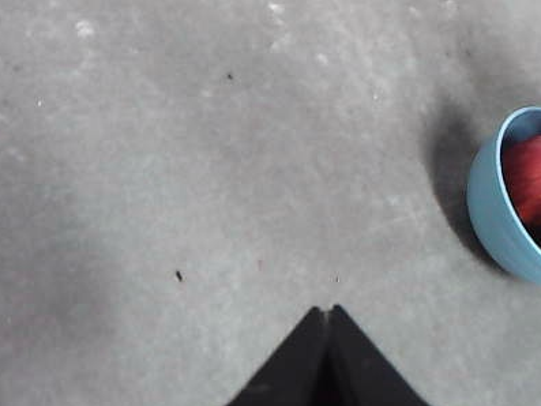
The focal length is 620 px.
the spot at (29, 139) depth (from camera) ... 30 cm.
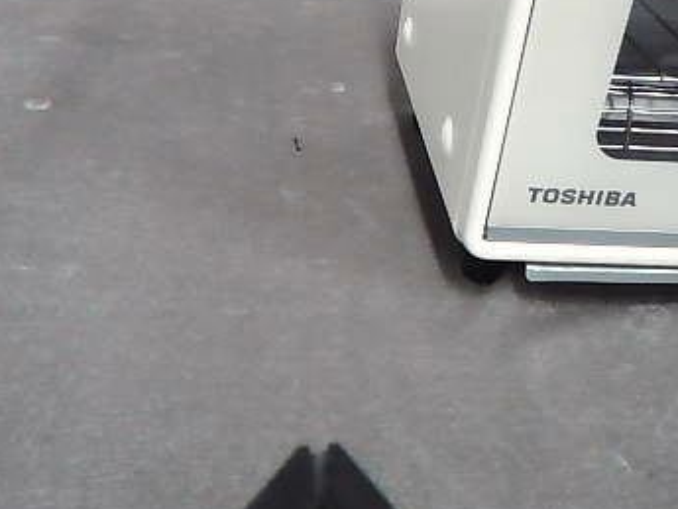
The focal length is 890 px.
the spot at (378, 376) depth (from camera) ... 32 cm.
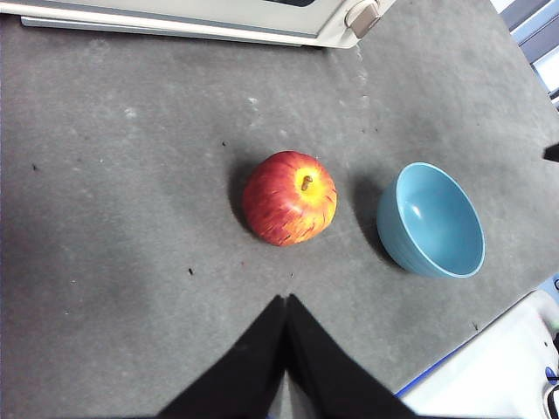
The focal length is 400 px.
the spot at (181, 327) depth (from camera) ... 28 cm.
